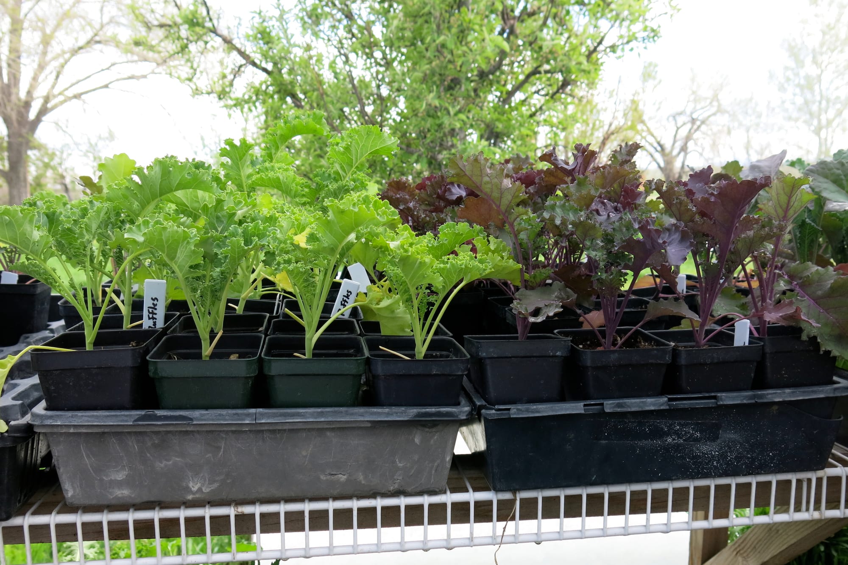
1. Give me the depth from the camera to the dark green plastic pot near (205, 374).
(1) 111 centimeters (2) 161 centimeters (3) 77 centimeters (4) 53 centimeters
(4)
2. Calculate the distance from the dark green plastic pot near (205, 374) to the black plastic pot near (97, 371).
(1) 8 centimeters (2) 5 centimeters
(1)
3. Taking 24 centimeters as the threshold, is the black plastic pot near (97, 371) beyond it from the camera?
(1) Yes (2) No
(1)
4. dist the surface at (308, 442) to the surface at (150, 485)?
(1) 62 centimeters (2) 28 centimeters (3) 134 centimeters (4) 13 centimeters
(4)
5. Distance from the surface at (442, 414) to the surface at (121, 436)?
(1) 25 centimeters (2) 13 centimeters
(1)
